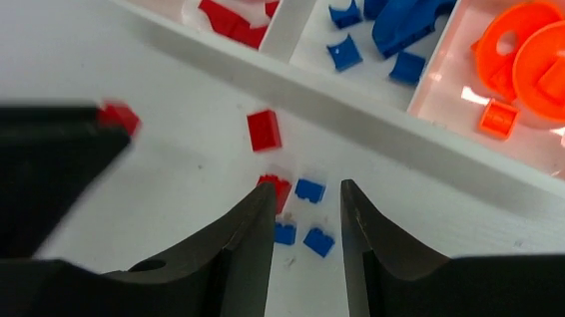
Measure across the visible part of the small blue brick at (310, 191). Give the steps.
Physical size ≈ 1.7 cm
Edges: (296, 186), (322, 195)
Apparent size = sqrt((322 - 296)^2 + (195 - 186)^2) = 28 px
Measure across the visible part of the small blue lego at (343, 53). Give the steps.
Physical size ≈ 1.6 cm
Edges: (332, 59), (357, 47)
Apparent size = sqrt((357 - 332)^2 + (59 - 47)^2) = 28 px
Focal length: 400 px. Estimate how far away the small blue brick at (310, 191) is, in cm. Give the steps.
Depth = focal length * physical size / apparent size = 400 * 1.7 / 28 = 24.3 cm
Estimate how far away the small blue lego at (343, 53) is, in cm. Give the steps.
Depth = focal length * physical size / apparent size = 400 * 1.6 / 28 = 22.9 cm
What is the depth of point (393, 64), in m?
0.228
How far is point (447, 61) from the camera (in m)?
0.219
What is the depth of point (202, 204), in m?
0.261
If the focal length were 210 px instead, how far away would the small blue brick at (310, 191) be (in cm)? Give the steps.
Depth = focal length * physical size / apparent size = 210 * 1.7 / 28 = 12.8 cm
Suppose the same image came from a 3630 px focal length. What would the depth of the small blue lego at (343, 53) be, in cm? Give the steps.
Depth = focal length * physical size / apparent size = 3630 * 1.6 / 28 = 207.4 cm
